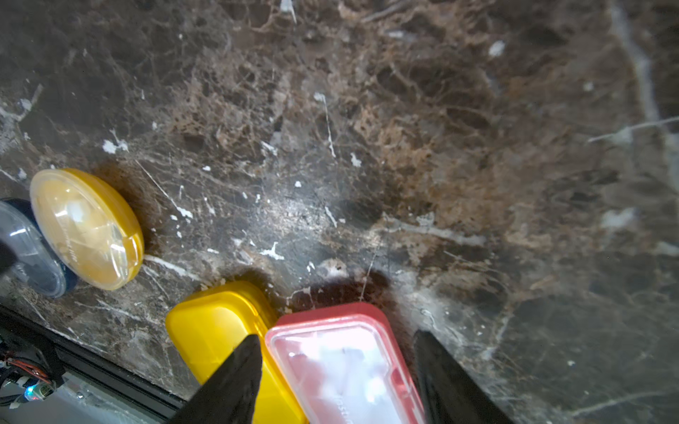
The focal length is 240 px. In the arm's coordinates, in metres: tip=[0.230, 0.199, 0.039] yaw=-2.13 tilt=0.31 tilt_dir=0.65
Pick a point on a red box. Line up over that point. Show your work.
Red box: at (338, 367)
Where the gripper would land: (348, 320)
Error right in the picture ≈ -0.004 m
Error up in the picture ≈ -0.030 m
Picture right, in the arm's axes = (cos(yaw), sin(yaw)) = (cos(-2.13), sin(-2.13)) = (-0.531, -0.848)
Picture up, in the arm's axes = (-sin(yaw), cos(yaw)) = (0.848, -0.531)
Move = error right × picture right + error up × picture up = -0.004 × (-0.531, -0.848) + (-0.030) × (0.848, -0.531) = (-0.023, 0.019) m
Target = tip + move = (0.230, 0.199) + (-0.023, 0.019) = (0.207, 0.218) m
Length of the move = √((-0.023)² + 0.019²) = 0.030 m
Lined up to begin with (within 0.02 m)? 0.030 ≥ 0.02, so no
